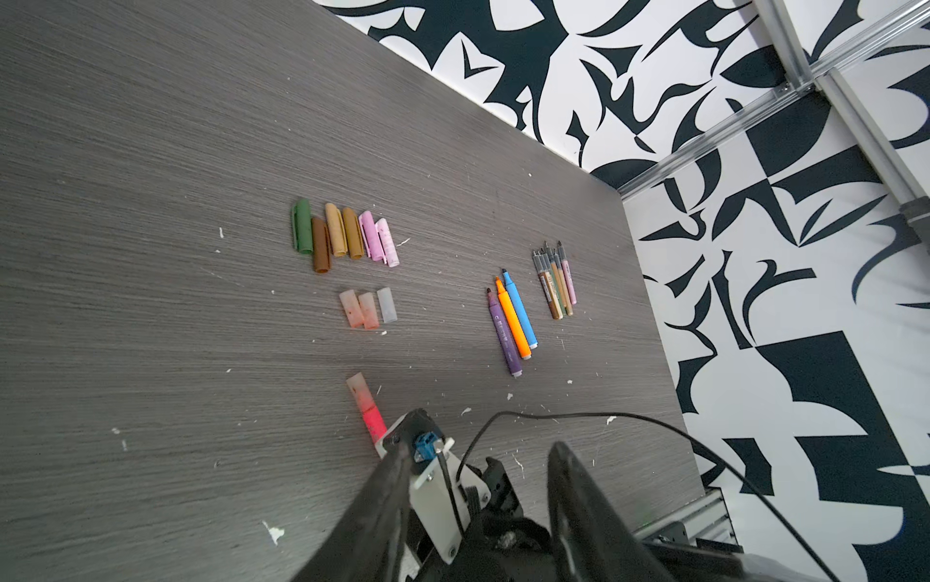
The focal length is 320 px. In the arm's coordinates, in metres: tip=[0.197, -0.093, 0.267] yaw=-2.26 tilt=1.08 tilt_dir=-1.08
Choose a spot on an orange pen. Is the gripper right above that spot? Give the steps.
Orange pen: at (502, 292)
Where the gripper would land: (296, 466)
Error right in the image ≈ 0.235 m
Error up in the image ≈ 0.217 m
Image right, in the arm's axes = (cos(yaw), sin(yaw)) = (cos(-2.26), sin(-2.26)) = (-0.636, -0.772)
Image up, in the arm's axes = (-sin(yaw), cos(yaw)) = (0.772, -0.636)
Move = error right * image right + error up * image up = 0.235 * (-0.636, -0.772) + 0.217 * (0.772, -0.636) = (0.018, -0.319) m
New position = tip + move = (0.197, -0.093) + (0.018, -0.319) = (0.215, -0.412) m
Distance to move = sqrt(0.018^2 + (-0.319)^2) = 0.320 m
Lined up (within 0.02 m)? 0.320 >= 0.02, so no
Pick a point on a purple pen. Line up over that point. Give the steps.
Purple pen: at (508, 344)
Where the gripper would land: (296, 466)
Error right in the image ≈ 0.242 m
Error up in the image ≈ 0.141 m
Image right, in the arm's axes = (cos(yaw), sin(yaw)) = (cos(-2.26), sin(-2.26)) = (-0.636, -0.772)
Image up, in the arm's axes = (-sin(yaw), cos(yaw)) = (0.772, -0.636)
Move = error right * image right + error up * image up = 0.242 * (-0.636, -0.772) + 0.141 * (0.772, -0.636) = (-0.045, -0.276) m
New position = tip + move = (0.197, -0.093) + (-0.045, -0.276) = (0.152, -0.369) m
Distance to move = sqrt((-0.045)^2 + (-0.276)^2) = 0.280 m
Lined up before moving (within 0.02 m)? 0.280 >= 0.02, so no
